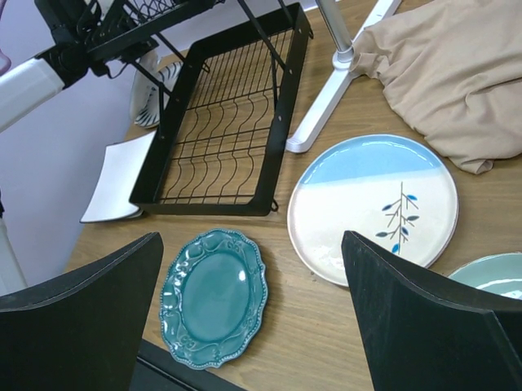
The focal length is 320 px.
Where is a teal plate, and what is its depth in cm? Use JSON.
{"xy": [214, 295], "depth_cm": 49.0}
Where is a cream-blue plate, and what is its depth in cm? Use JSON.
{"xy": [374, 208], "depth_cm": 40.3}
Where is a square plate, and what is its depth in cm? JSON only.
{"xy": [114, 175], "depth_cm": 75.1}
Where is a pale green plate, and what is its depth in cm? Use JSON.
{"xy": [493, 277], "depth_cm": 31.4}
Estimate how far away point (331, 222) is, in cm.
42.6
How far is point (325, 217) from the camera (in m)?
0.434
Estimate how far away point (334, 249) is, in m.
0.407
